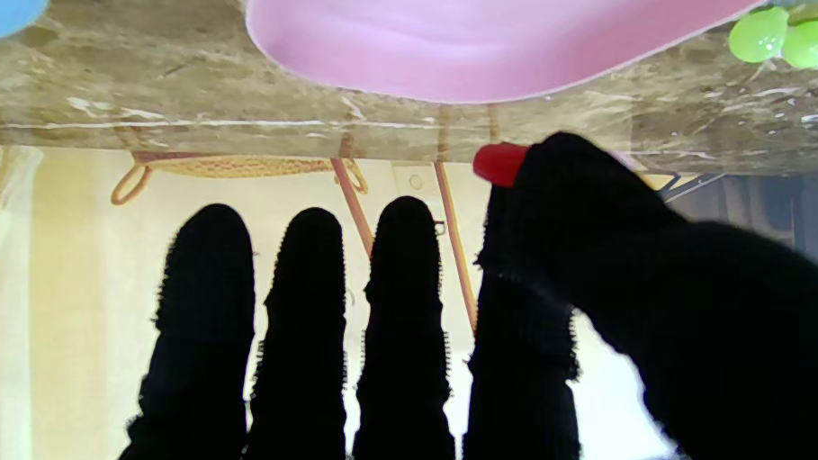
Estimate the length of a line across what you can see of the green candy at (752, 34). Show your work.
Actual size ≈ 2.2 cm
Edge pixels: (730, 34), (787, 34)
Size in pixels = 787 − 730 = 57 px
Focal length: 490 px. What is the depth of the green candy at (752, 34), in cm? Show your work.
Distance from the camera = focal length × actual size ÷ size in pixels = 490 × 2.2 ÷ 57 = 18.9 cm
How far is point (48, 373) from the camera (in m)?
0.32
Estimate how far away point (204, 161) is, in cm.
37.3
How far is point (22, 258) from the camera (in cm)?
32.1
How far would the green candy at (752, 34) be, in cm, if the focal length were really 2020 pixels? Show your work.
Distance from the camera = focal length × actual size ÷ size in pixels = 2020 × 2.2 ÷ 57 = 78.0 cm
